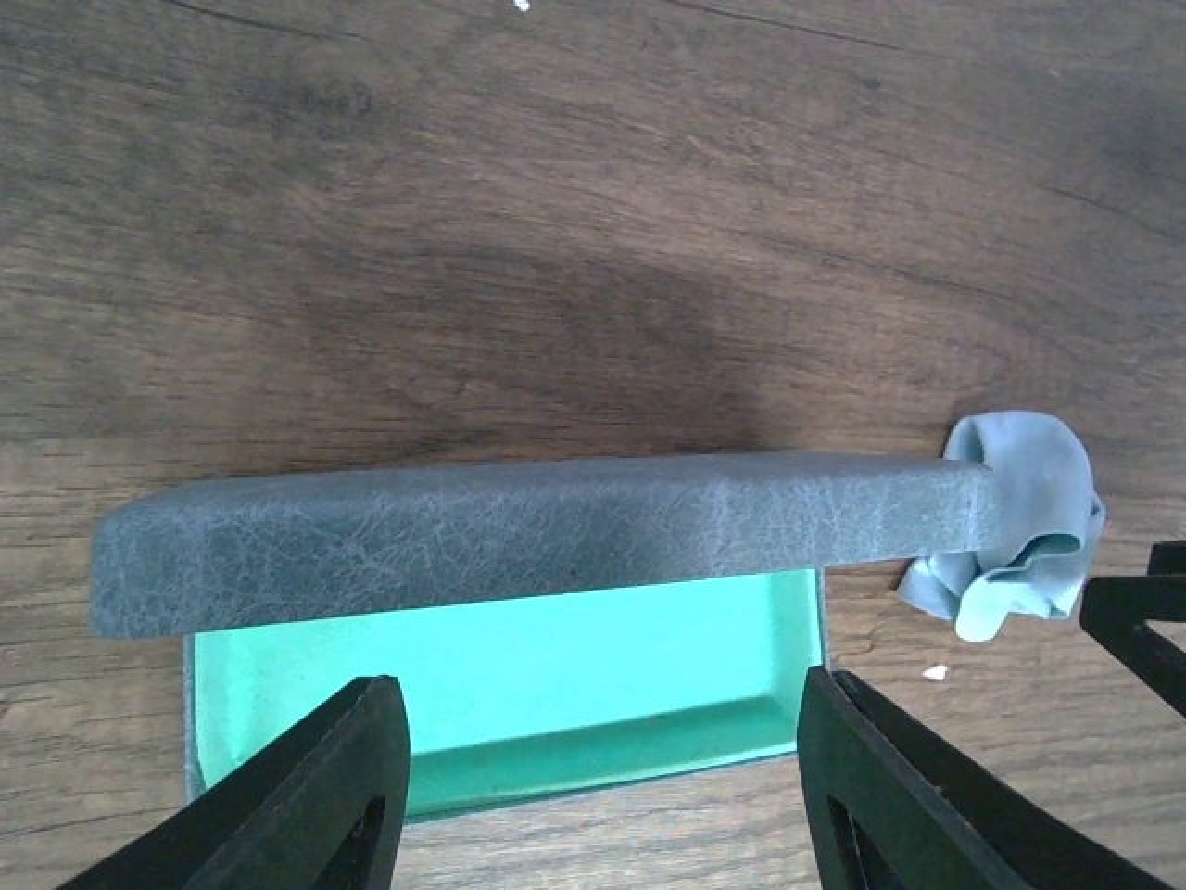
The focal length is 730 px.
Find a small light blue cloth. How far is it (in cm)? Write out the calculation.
Location: (1051, 508)
Edge pixels: (973, 640), (1047, 416)
Apparent size = √((1047 − 973)² + (640 − 416)²) = 236 px
True size ≈ 7.7 cm
Distance = focal length × true size ÷ apparent size = 730 × 7.7 ÷ 236 = 23.8 cm
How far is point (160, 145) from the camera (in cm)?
17.3
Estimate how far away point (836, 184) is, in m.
0.234
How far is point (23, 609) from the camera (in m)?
0.160
